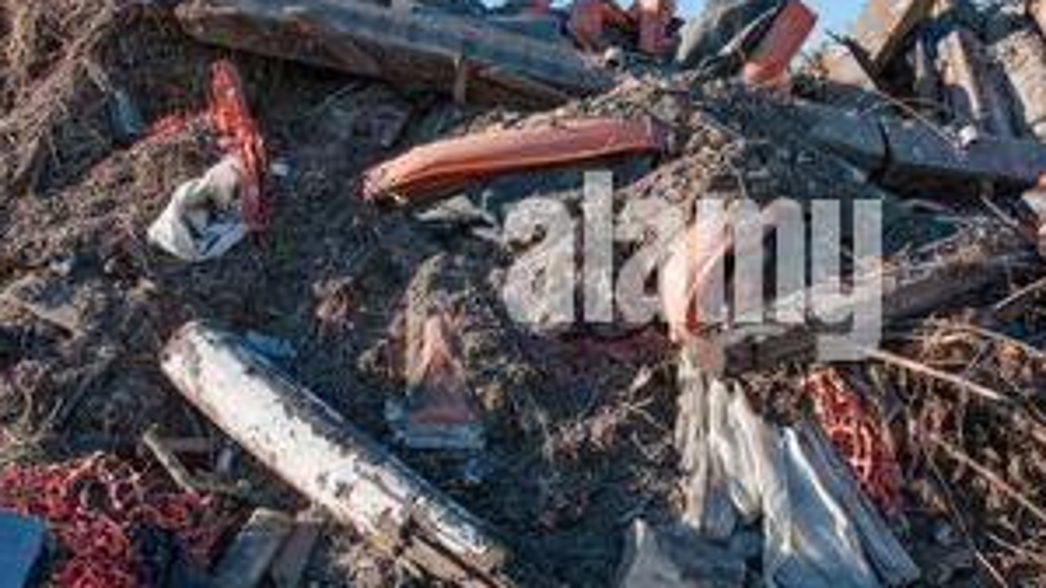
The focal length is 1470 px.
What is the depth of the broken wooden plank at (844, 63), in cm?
859.0
